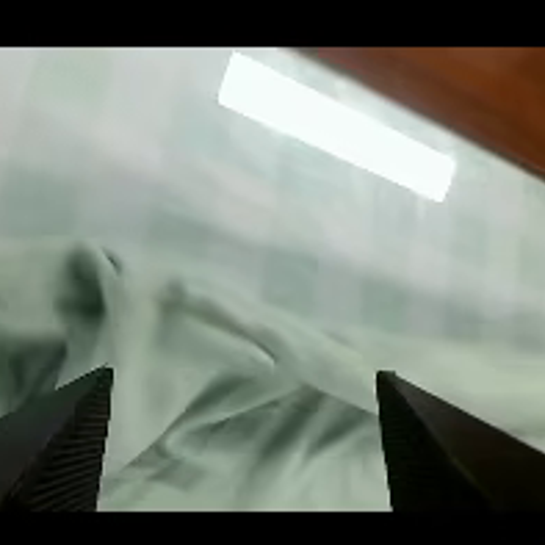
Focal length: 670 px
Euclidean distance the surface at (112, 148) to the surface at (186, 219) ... 5.7 cm
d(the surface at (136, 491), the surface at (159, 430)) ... 3.2 cm
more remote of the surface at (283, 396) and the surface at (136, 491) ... the surface at (283, 396)
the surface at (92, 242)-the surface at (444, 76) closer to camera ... the surface at (92, 242)
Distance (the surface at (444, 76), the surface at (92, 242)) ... 33.3 cm
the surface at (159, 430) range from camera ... 34.8 cm
